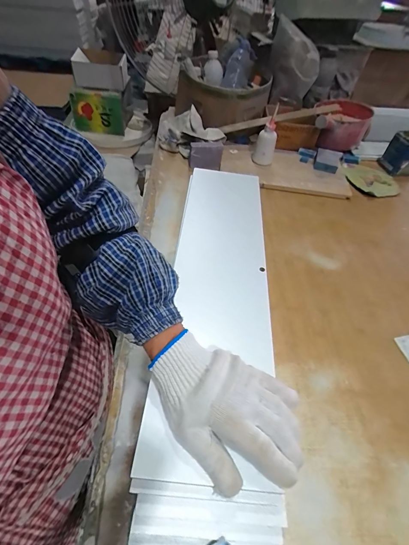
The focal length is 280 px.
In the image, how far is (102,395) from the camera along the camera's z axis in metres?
0.35

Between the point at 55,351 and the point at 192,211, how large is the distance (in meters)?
0.48

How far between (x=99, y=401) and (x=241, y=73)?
1.05 m

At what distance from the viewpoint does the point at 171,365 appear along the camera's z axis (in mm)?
277

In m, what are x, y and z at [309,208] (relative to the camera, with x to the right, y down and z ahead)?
(0.295, -0.181, 0.786)

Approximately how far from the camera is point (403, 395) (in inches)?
18.21

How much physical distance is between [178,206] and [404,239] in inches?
23.03

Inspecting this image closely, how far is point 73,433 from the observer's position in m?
0.31

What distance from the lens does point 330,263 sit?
650 millimetres

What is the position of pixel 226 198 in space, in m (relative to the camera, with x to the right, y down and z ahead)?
(0.048, -0.164, 0.618)

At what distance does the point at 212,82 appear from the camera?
0.92 meters

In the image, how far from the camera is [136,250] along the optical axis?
28.6 centimetres

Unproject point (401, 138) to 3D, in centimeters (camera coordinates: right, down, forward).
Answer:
(59.4, -40.3, 84.1)

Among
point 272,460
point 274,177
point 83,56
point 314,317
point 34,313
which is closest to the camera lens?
point 34,313

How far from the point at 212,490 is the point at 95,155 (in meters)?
0.34

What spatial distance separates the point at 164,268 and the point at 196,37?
133.9 cm

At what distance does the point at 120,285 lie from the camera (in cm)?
28.4

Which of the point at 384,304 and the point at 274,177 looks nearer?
the point at 384,304

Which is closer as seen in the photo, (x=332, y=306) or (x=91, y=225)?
(x=91, y=225)

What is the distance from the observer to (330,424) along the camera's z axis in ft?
1.40

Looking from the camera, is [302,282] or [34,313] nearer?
[34,313]

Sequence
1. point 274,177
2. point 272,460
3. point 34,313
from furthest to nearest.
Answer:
point 274,177
point 272,460
point 34,313

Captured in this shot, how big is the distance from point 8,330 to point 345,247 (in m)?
0.70
